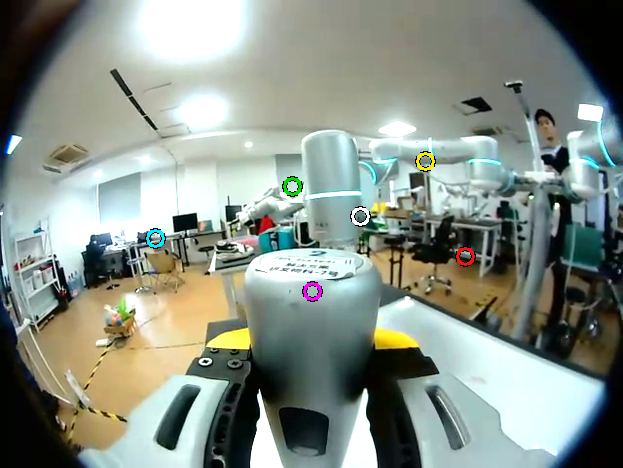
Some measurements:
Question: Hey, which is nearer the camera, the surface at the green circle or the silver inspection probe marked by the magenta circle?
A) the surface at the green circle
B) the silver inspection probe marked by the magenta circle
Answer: B

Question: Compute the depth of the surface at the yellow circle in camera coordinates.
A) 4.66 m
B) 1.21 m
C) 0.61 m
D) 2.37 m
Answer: C

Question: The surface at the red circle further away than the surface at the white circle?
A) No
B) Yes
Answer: B

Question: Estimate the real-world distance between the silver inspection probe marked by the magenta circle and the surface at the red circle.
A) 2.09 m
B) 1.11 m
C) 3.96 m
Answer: C

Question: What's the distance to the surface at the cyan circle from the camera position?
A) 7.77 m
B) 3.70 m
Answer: B

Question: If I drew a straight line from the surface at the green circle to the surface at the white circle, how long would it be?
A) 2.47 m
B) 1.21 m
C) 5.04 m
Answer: C

